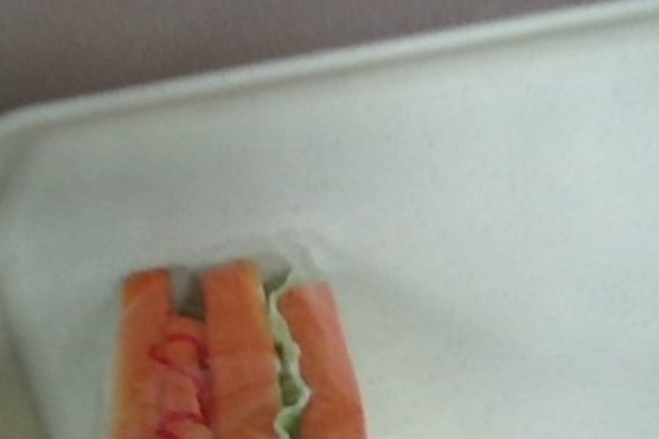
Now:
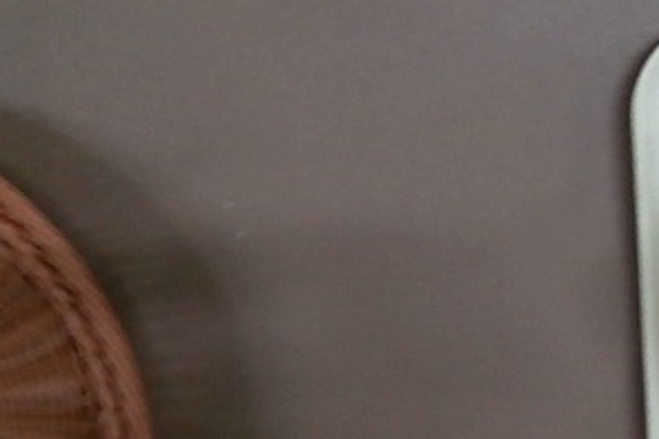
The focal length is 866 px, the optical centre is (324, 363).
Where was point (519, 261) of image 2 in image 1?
out of view
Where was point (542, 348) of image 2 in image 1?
out of view
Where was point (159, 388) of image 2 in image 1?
out of view
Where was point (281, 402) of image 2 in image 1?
out of view
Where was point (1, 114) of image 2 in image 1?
out of view
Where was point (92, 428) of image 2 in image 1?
out of view
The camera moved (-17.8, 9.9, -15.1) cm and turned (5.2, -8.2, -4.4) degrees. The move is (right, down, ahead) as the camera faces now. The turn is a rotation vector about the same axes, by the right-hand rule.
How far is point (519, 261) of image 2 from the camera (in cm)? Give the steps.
In image 1: out of view, so can't triangulate
Depth by eye ~ 37.8 cm
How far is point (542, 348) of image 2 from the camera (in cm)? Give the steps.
In image 1: out of view, so can't triangulate
Depth by eye ~ 38.8 cm
